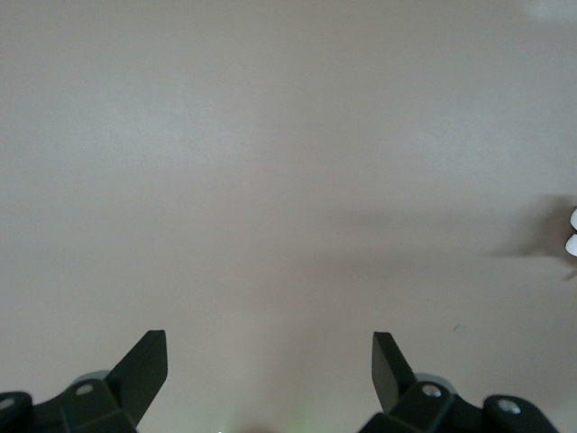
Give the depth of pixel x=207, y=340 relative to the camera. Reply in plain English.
Its depth is about 67.7 cm.
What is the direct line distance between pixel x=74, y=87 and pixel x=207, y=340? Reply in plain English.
Approximately 51.5 cm.
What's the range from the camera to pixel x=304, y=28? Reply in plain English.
That's 59.6 cm.
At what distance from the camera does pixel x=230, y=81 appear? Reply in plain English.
Maybe 60.6 cm.
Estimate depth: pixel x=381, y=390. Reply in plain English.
13.3 cm, roughly.
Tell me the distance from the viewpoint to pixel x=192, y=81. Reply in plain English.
Its depth is about 60.4 cm.
